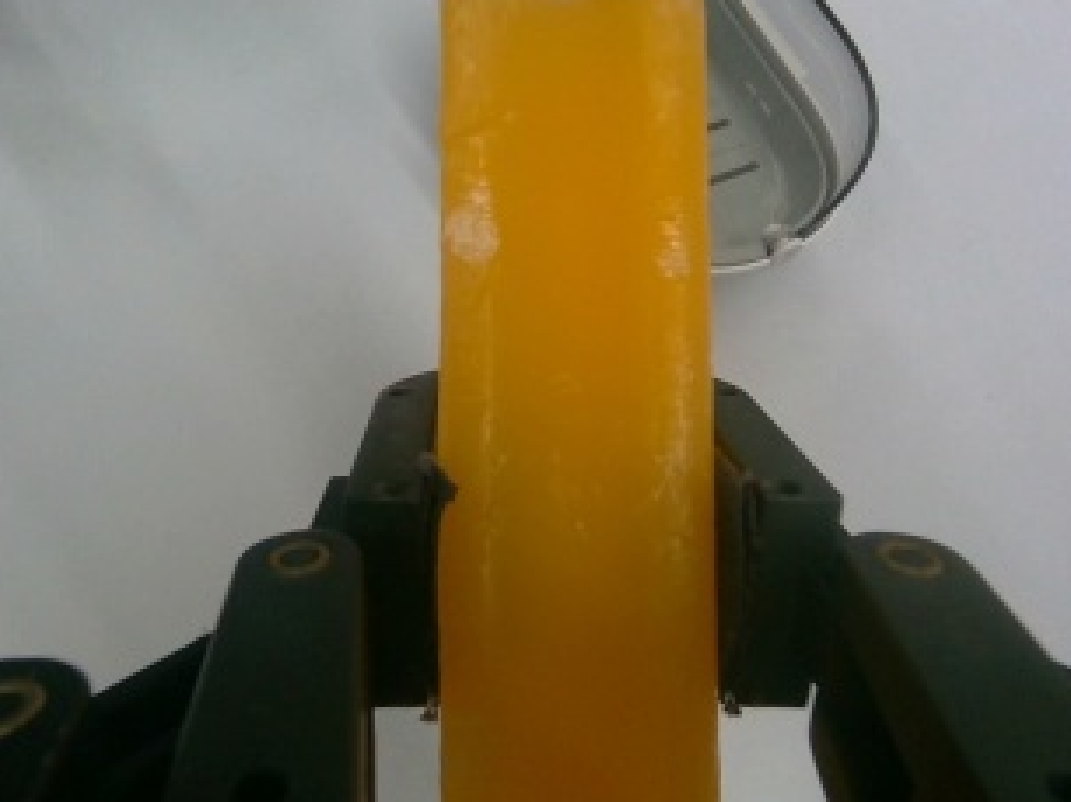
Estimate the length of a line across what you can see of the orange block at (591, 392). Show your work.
True size ~ 2.9 cm
Edge pixels: (442, 392), (708, 392)
Apparent size = 708 - 442 = 266 px
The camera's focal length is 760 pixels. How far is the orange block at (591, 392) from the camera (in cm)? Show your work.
Distance from the camera = focal length * true size / apparent size = 760 * 2.9 / 266 = 8.3 cm
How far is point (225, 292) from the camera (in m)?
0.242
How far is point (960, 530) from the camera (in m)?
0.232
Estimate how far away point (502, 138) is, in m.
0.085
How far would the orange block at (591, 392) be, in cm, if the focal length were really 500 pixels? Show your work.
Distance from the camera = focal length * true size / apparent size = 500 * 2.9 / 266 = 5.5 cm
